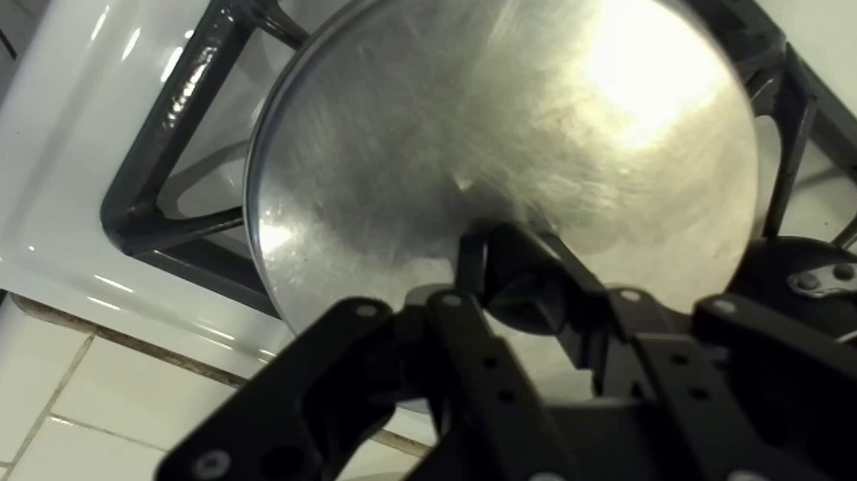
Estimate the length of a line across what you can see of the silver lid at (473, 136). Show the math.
True size ≈ 14.2 cm
Opposite edges: (252, 148), (752, 121)
Size in the image = √((752 - 252)² + (148 - 121)²) = 501 px
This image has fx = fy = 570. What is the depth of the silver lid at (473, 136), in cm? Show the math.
Depth = focal length · true size / size in the image = 570 · 14.2 / 501 = 16.2 cm
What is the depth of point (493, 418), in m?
0.083
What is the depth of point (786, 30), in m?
0.286
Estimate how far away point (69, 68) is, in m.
0.227
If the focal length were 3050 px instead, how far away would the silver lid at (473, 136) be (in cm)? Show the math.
Depth = focal length · true size / size in the image = 3050 · 14.2 / 501 = 86.4 cm
